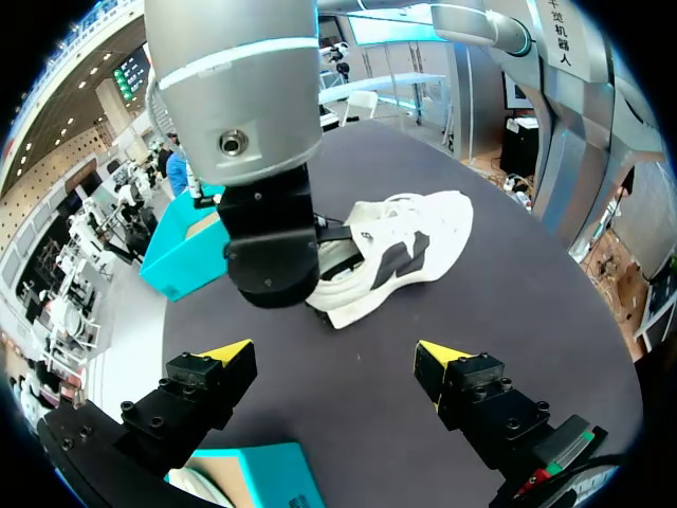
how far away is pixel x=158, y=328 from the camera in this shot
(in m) around 0.47 metres
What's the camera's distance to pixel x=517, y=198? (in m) around 0.92 metres
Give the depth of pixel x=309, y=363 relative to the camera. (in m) around 0.33 metres
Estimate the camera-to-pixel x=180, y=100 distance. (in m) around 0.07 metres
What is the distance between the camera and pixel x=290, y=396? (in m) around 0.30 metres
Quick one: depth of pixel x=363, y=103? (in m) around 1.53 metres
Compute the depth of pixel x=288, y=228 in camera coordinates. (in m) around 0.16 metres
